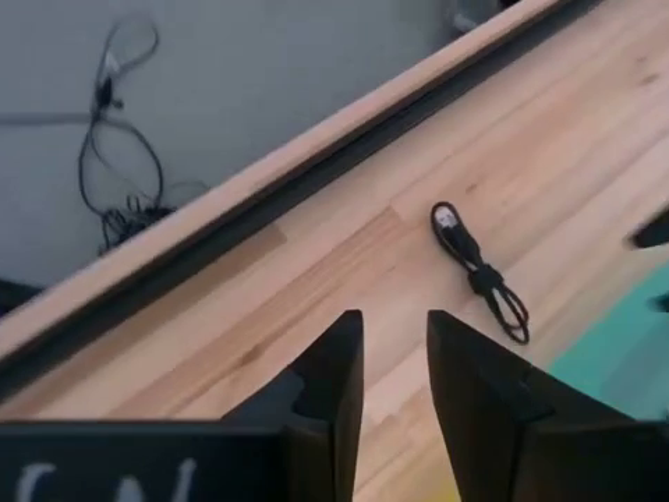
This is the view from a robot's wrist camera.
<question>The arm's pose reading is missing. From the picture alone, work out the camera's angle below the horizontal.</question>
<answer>76°</answer>
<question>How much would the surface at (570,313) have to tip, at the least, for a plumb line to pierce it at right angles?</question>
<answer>0°</answer>
